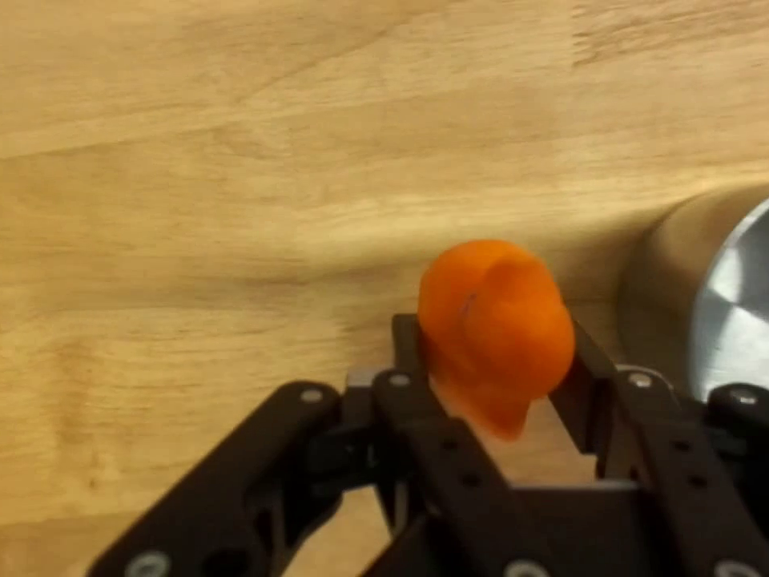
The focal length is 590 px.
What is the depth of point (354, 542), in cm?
24.9
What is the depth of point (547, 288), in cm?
13.9
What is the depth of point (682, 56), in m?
0.216
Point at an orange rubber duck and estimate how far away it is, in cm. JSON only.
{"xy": [493, 315], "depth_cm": 13.7}
